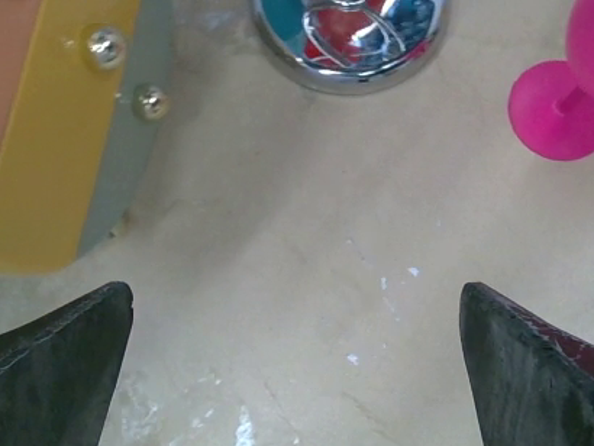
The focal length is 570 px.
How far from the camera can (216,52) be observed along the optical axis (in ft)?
1.368

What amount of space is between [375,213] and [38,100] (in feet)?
0.741

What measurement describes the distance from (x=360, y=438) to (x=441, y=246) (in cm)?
13.8

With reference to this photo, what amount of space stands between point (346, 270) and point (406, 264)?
0.041 m

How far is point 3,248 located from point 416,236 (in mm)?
251

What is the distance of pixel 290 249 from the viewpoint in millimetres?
392

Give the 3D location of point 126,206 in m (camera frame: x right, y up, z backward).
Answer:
(-0.109, 0.011, -0.367)

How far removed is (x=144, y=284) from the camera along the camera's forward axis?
397mm

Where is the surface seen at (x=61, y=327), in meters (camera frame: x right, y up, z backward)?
(-0.046, -0.020, -0.112)

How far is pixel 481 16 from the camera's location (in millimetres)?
405

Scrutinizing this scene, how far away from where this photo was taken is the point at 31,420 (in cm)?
10.0

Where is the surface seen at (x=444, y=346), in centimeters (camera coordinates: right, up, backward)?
(9.9, -8.3, -37.5)

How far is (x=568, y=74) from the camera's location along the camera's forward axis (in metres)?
0.390

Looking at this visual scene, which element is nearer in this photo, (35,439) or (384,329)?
(35,439)

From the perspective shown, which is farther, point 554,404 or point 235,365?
point 235,365

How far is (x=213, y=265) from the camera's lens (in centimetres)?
39.5

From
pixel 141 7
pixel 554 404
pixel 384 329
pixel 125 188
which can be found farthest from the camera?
pixel 384 329

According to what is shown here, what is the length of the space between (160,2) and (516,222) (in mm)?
276

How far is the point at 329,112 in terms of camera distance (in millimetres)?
404

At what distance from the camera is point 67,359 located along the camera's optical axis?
0.373 ft

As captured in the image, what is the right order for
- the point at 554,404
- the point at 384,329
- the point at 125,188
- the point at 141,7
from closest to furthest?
the point at 554,404 → the point at 141,7 → the point at 125,188 → the point at 384,329

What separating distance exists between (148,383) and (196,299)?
0.209 ft

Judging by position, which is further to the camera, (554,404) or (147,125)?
(147,125)
